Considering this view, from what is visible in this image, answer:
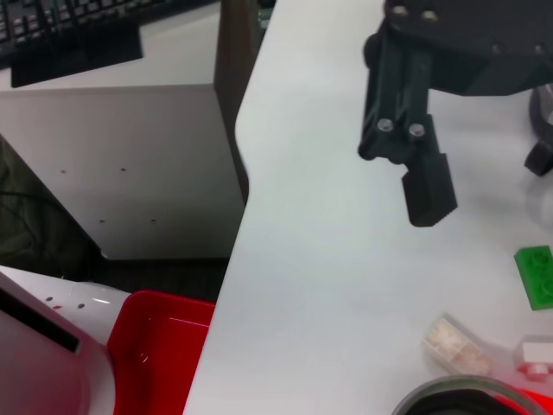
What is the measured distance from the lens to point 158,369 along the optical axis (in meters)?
0.766

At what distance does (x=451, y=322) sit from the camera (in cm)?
26.9

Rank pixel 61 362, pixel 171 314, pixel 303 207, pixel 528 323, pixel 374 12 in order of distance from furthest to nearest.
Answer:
pixel 171 314 → pixel 61 362 → pixel 374 12 → pixel 303 207 → pixel 528 323

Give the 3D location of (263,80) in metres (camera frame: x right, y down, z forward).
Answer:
(-0.013, -0.090, 0.364)

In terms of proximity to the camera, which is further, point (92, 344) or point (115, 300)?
point (115, 300)

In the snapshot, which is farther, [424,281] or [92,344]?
[92,344]

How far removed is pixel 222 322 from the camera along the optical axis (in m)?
0.281

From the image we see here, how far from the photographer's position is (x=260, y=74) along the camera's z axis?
0.367m

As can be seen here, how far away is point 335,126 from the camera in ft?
1.109

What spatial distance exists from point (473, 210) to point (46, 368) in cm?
49.3

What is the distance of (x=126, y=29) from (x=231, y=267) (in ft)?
1.661

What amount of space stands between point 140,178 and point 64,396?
341mm

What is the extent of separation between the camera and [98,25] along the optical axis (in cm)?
67.2

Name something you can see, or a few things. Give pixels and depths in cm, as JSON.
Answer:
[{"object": "red bin", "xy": [164, 337], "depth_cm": 78.6}, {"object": "green block", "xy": [537, 277], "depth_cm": 26.8}]

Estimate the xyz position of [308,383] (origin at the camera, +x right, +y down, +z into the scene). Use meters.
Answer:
(0.014, 0.086, 0.261)

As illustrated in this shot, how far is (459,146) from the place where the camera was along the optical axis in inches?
12.63

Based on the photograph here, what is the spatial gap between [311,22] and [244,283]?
0.678 feet

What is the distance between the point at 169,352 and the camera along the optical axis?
776 mm
